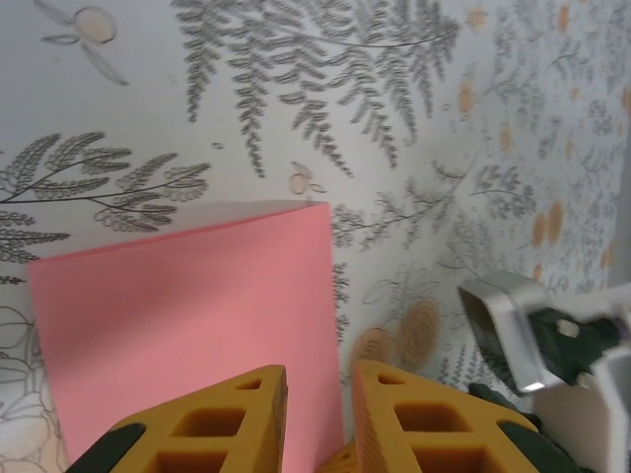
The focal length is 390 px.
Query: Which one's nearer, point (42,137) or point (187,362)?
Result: point (42,137)
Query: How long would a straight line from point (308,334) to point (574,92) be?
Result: approx. 33.7 cm
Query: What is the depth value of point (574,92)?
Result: approx. 33.4 cm
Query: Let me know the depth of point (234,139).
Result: approx. 12.0 cm
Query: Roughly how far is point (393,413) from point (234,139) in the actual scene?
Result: approx. 8.9 cm
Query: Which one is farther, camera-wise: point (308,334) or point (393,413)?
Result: point (308,334)
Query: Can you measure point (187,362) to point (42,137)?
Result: approx. 7.2 cm
